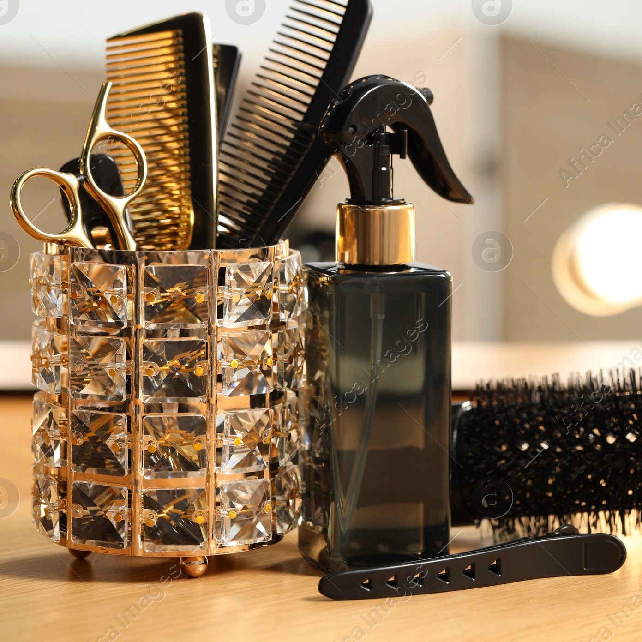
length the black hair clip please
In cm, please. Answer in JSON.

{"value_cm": 11.0}

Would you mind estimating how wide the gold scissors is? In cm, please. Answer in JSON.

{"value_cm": 6.1}

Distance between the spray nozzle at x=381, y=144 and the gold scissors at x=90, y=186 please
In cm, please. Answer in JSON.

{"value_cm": 10.6}

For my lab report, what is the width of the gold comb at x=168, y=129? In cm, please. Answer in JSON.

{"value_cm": 3.9}

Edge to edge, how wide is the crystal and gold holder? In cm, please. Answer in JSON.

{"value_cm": 9.4}

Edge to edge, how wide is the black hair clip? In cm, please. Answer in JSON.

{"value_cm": 1.3}

